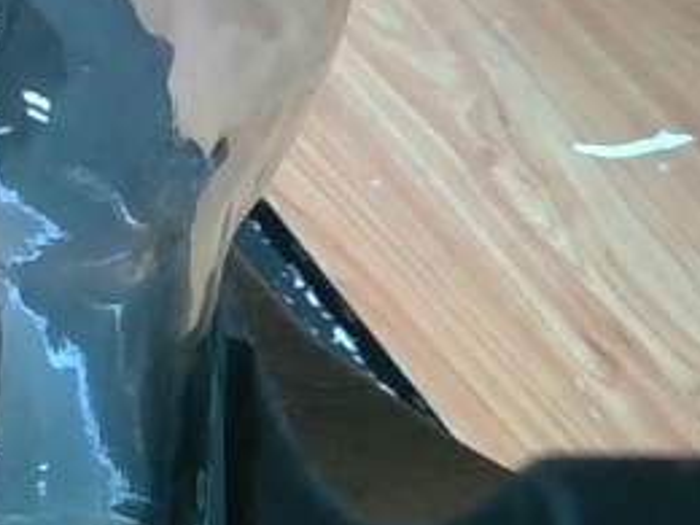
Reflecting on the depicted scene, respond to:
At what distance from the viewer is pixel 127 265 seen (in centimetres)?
10.9

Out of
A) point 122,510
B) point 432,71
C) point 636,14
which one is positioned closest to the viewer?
point 122,510

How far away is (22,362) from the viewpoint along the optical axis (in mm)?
106

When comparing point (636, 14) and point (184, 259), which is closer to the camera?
point (184, 259)

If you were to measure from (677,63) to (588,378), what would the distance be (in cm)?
10.2

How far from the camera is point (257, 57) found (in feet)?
0.37

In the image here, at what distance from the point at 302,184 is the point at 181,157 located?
0.32 metres

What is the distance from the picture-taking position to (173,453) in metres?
0.11

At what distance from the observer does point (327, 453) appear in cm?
8.1

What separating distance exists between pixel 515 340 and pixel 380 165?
0.07 meters

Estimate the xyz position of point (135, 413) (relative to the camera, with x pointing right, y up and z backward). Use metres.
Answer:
(-0.020, -0.014, -0.108)

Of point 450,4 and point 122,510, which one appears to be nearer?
point 122,510

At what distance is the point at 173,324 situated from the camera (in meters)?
0.11

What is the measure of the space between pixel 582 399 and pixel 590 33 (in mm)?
116

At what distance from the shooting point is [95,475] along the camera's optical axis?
105 mm

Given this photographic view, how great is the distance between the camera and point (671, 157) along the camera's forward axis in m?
0.37

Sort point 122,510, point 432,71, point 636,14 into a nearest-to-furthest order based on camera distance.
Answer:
point 122,510
point 636,14
point 432,71

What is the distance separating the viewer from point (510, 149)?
39.3 cm

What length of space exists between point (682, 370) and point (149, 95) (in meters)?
0.30

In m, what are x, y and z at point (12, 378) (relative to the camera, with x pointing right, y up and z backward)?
(-0.031, -0.011, -0.106)

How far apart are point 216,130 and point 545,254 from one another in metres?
0.29

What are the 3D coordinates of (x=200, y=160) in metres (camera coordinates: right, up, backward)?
(-0.015, 0.010, -0.112)
